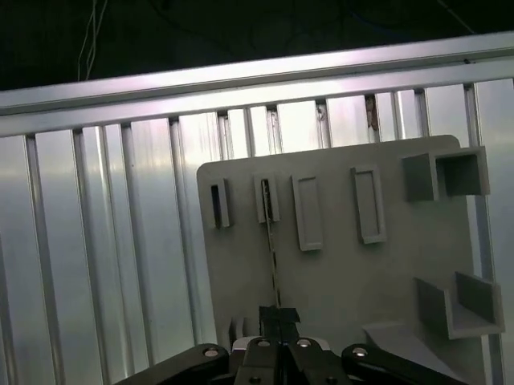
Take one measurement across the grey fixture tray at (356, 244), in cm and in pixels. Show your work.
True size: about 20.6 cm
Edges: (210, 280), (470, 256)
Size in the image = sqrt((470 - 210)^2 + (280 - 256)^2) = 261 px
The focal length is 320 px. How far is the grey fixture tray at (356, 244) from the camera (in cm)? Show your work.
Depth = focal length * true size / size in the image = 320 * 20.6 / 261 = 25.3 cm
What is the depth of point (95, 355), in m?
0.26
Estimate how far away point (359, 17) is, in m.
1.07
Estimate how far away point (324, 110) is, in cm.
25.6
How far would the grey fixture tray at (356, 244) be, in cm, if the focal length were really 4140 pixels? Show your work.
Depth = focal length * true size / size in the image = 4140 * 20.6 / 261 = 326.8 cm
